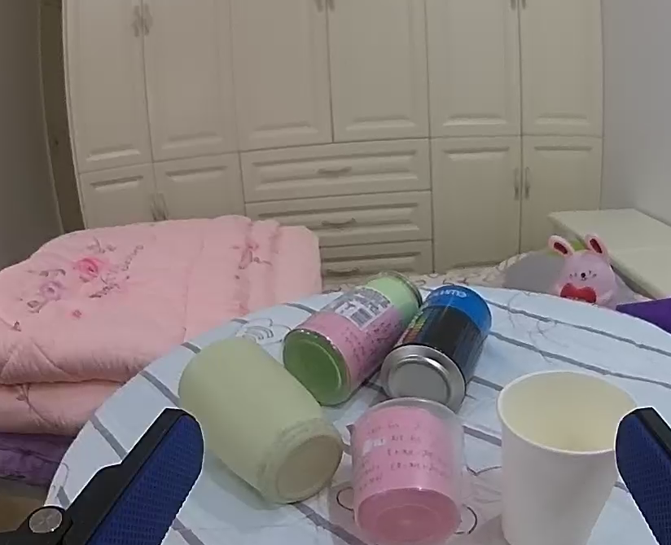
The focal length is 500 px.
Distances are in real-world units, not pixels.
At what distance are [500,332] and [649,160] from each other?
5.147ft

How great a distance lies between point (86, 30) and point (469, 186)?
72.11 inches

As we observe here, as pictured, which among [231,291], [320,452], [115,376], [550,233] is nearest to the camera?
[320,452]

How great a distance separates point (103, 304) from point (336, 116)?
4.221ft

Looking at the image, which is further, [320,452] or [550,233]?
[550,233]

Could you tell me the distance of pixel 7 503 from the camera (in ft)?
2.914

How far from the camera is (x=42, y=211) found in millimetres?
3117

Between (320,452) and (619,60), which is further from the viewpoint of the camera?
(619,60)

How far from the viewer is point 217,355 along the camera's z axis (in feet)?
1.065

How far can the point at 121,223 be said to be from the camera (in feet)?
6.964

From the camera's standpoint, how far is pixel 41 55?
2.925m

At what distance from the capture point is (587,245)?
0.693m

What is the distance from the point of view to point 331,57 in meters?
1.876

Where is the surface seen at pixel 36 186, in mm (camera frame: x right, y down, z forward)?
(-2106, -574, 3019)

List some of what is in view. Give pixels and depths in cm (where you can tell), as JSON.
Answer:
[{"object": "pale green jar", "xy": [259, 429], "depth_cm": 27.6}, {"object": "pink-lidded clear container", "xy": [410, 470]}, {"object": "green-and-pink can", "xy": [354, 340], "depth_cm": 37.2}]

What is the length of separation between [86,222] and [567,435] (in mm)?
2302

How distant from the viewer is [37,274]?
1113 mm

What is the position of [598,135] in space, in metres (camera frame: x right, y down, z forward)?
(1.143, -0.609, 1.934)
